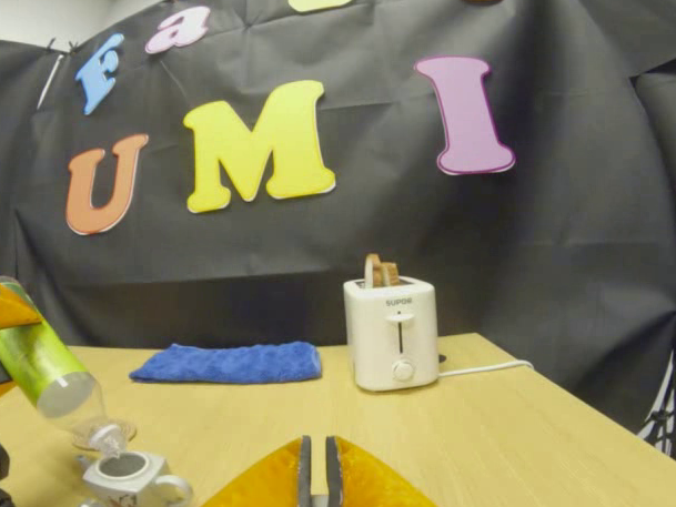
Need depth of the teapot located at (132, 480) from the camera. 0.163 meters, roughly.
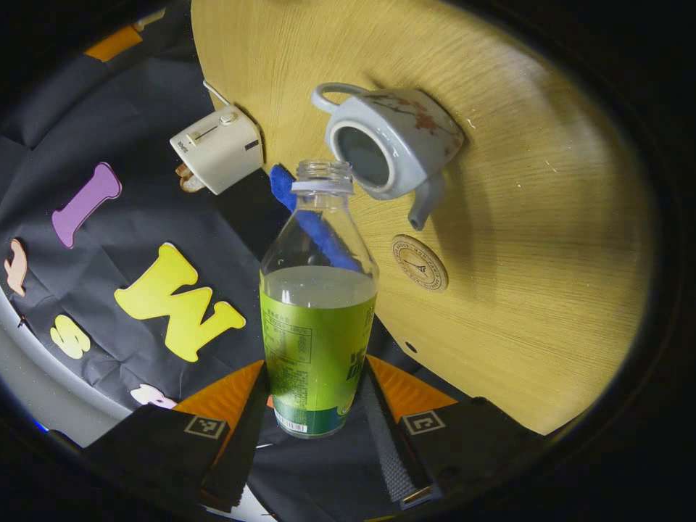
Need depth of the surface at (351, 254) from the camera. 0.102 meters, roughly.
